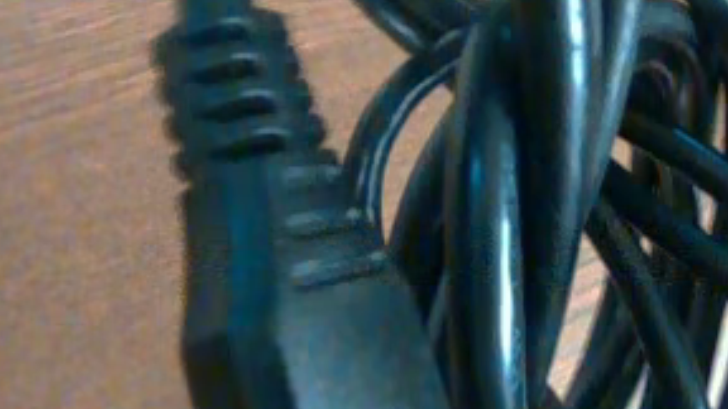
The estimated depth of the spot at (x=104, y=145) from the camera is 35.1 centimetres.
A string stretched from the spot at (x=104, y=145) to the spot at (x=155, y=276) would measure 5.9 centimetres.
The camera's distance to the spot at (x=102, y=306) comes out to 33.1 centimetres.
